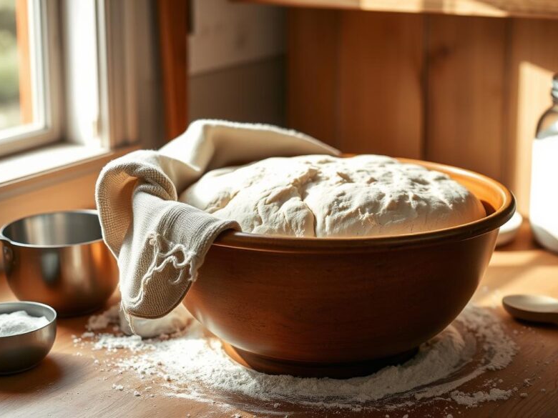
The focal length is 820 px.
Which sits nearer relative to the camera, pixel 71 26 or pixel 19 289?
pixel 19 289

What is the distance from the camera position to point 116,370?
992mm

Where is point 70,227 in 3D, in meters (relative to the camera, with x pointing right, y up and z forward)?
(-0.31, -0.03, 1.22)

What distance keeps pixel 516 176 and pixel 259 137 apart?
1.94ft

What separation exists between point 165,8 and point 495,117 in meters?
0.64

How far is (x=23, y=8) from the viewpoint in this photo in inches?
55.1

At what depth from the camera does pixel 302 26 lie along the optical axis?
5.56ft

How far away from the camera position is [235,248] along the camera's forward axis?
2.78ft

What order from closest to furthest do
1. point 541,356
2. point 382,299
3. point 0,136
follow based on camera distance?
1. point 382,299
2. point 541,356
3. point 0,136

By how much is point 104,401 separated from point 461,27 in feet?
3.20

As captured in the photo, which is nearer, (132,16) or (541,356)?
(541,356)

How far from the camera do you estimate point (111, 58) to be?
1400 millimetres

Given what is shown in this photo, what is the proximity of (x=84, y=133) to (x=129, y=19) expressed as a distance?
215 mm

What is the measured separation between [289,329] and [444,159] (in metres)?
0.83

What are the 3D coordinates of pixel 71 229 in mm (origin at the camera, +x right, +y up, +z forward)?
(-305, -30, 1222)

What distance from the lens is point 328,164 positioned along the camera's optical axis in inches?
41.7

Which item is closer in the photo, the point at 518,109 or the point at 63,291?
the point at 63,291

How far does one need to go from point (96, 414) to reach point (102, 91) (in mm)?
681

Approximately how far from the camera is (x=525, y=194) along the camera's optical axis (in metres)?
1.54

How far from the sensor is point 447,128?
1591mm

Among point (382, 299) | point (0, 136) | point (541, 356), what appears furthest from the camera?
point (0, 136)

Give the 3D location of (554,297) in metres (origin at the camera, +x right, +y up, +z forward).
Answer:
(0.40, -0.13, 1.18)

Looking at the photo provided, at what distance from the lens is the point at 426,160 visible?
164 centimetres
